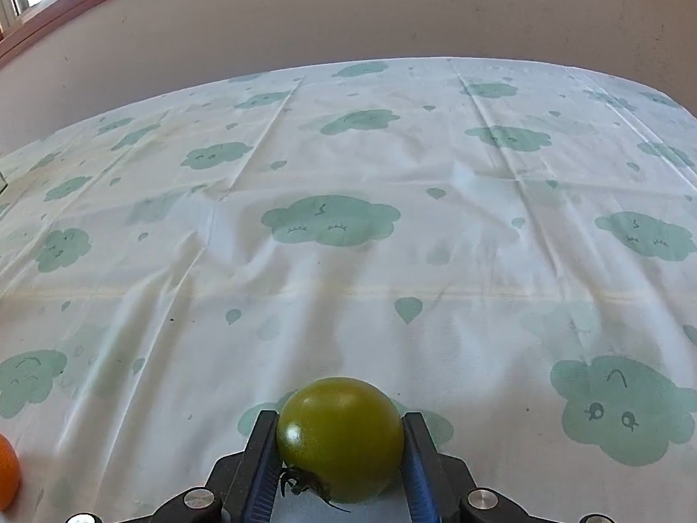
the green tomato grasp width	3.4 centimetres
